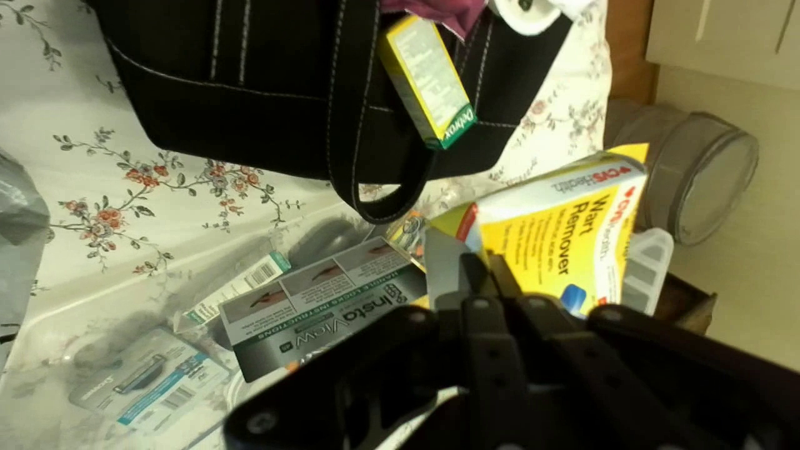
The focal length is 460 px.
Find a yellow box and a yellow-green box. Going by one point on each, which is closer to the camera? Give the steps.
Yellow box: pixel (549, 232), depth ~ 18.3 cm
Yellow-green box: pixel (430, 80), depth ~ 35.4 cm
Compare the depths: 18.3 < 35.4
Closer: yellow box
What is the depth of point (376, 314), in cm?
33.5
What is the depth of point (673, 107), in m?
2.097
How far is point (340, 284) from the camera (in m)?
0.374
